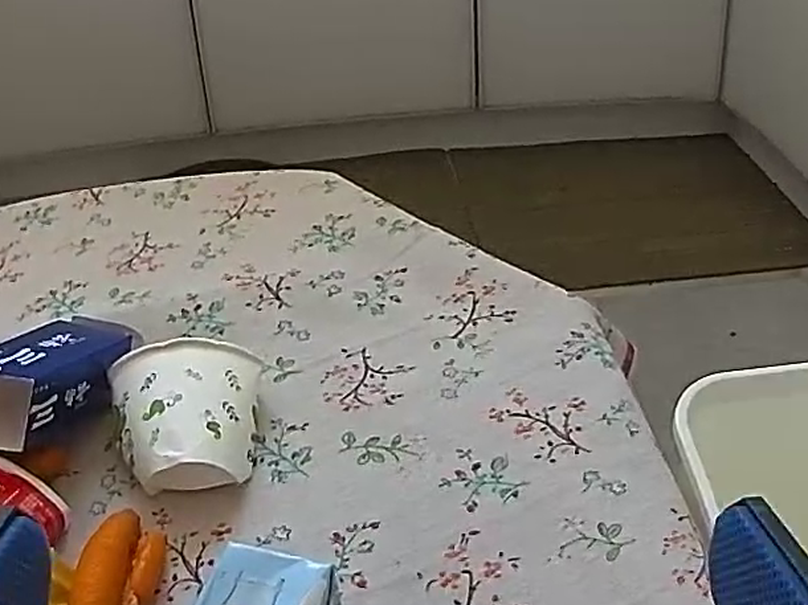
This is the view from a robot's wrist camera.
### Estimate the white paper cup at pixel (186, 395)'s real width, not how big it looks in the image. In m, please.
Approximately 0.070 m.

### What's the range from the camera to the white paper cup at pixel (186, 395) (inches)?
It's 16.2 in away.

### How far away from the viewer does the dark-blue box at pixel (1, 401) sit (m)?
The camera is 0.370 m from the dark-blue box at pixel (1, 401).

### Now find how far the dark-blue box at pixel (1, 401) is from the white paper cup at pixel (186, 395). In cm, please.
9.5 cm or so.

